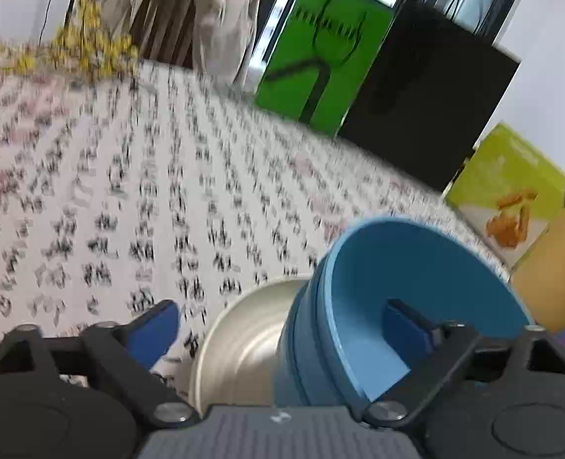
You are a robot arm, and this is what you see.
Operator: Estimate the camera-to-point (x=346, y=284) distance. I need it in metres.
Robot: 0.217
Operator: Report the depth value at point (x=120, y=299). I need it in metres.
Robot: 0.257
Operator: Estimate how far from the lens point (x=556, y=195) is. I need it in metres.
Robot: 0.533
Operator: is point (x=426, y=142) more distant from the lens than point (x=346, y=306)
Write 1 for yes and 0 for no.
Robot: 1
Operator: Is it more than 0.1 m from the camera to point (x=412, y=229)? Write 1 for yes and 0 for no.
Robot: 1
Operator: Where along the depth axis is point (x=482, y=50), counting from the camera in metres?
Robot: 0.585
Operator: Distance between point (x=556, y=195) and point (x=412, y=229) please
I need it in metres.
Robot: 0.525
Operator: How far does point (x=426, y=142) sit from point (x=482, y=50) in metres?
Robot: 0.231
